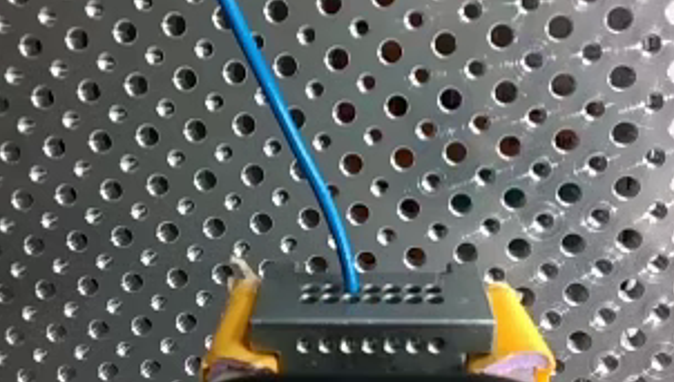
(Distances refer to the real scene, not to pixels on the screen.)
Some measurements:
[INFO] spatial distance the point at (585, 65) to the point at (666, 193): 56 mm
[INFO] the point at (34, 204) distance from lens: 287 mm
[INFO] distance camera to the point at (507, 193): 257 mm
